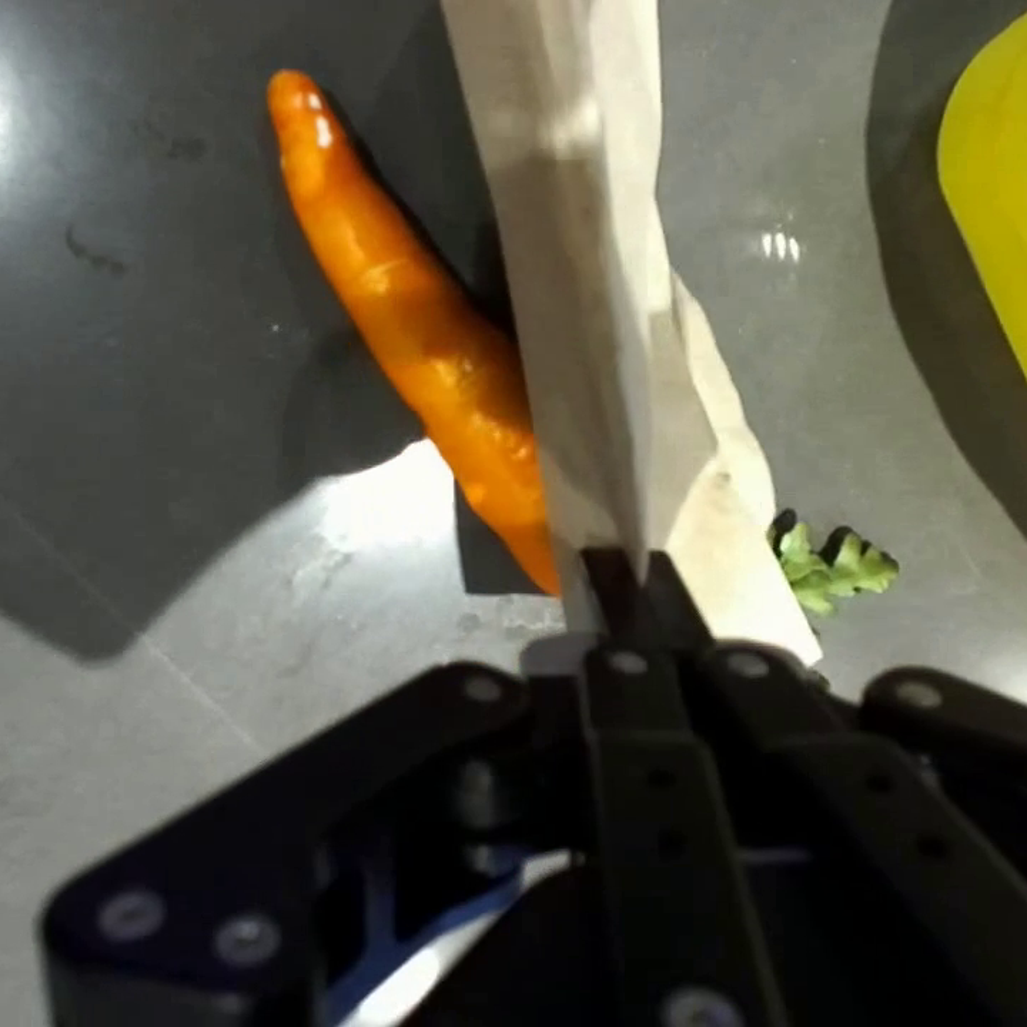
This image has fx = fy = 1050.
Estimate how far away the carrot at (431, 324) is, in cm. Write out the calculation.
True size ~ 2.5 cm
Edge pixels: (376, 360), (468, 301)
Apparent size = sqrt((468 - 376)**2 + (360 - 301)**2) = 109 px
Depth = focal length * true size / apparent size = 1050 * 2.5 / 109 = 24.1 cm
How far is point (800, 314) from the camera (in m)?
0.268
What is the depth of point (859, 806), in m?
0.094
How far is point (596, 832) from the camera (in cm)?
9.1
